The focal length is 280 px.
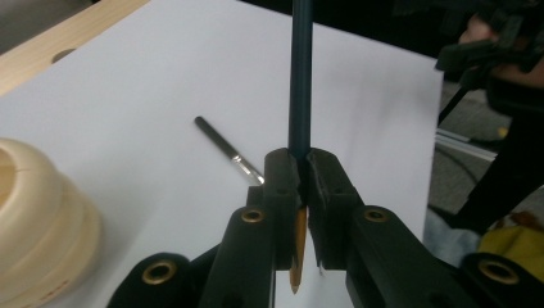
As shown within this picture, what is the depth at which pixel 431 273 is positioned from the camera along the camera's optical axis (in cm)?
5.3

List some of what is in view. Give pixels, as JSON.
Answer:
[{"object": "thin dark teal stick", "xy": [299, 77]}]

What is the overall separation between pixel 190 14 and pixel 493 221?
637 mm

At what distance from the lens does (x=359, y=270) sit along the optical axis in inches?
2.75

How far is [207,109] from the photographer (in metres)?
0.34

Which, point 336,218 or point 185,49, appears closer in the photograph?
point 336,218

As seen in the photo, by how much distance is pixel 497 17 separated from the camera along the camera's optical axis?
24.5 cm

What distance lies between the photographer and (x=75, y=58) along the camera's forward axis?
0.38 metres

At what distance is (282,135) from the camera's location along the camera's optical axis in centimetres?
33.2

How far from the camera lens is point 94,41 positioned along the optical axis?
0.40 meters

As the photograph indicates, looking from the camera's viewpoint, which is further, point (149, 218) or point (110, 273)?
point (149, 218)

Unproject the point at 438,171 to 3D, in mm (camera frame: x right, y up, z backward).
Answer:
(691, -72, -1157)

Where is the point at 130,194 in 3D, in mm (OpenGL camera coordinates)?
(-140, -40, -272)

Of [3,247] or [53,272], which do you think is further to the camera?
[53,272]

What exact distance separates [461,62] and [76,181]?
0.37 metres

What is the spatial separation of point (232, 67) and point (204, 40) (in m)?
0.07

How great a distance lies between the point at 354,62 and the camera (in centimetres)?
42.5

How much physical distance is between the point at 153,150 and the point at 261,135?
4.76 inches
